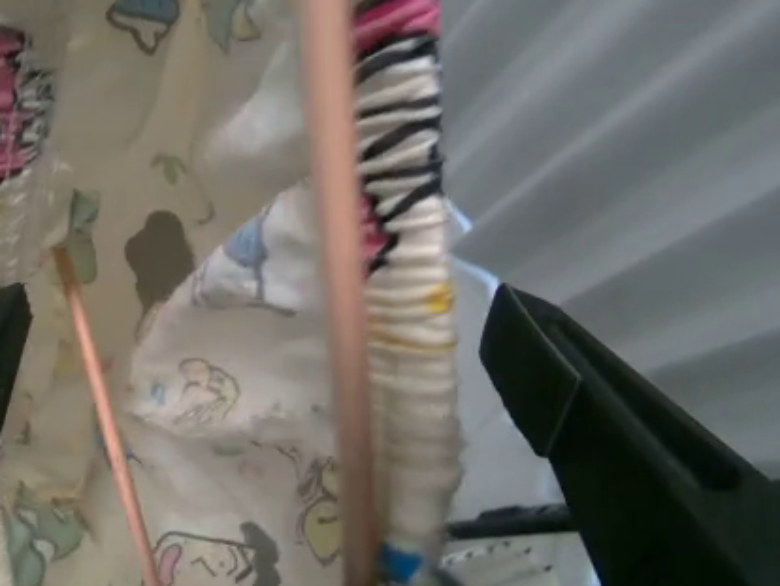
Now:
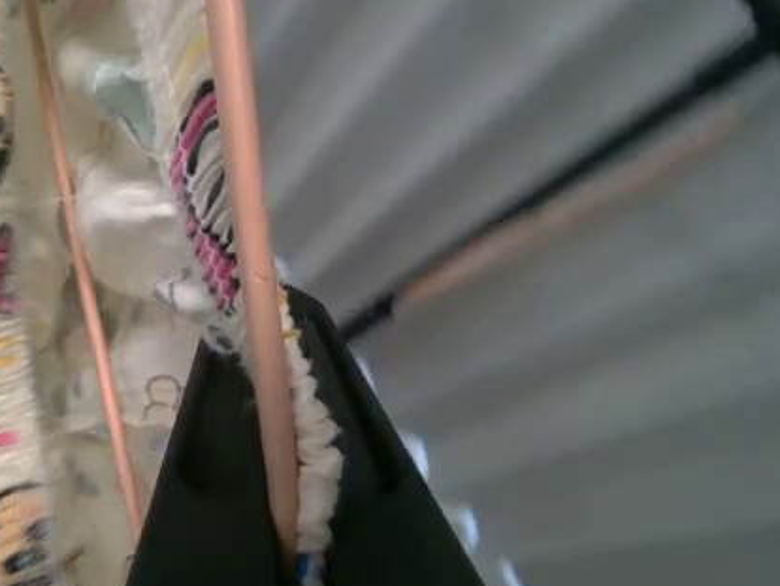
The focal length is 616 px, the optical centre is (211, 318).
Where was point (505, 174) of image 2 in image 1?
out of view
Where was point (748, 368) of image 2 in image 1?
out of view
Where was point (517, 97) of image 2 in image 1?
out of view
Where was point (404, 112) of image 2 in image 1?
[760, 251]
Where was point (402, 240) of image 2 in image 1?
[708, 395]
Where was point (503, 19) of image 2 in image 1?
out of view
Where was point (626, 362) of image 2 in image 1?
out of view
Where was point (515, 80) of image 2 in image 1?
out of view
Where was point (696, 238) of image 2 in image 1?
out of view
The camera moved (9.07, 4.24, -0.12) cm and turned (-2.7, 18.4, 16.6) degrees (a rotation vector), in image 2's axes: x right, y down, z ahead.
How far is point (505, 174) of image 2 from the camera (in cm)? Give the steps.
In image 1: out of view, so can't triangulate
Depth by eye ≈ 107.4 cm
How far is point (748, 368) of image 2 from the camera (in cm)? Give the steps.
In image 1: out of view, so can't triangulate
Depth by eye ≈ 94.7 cm
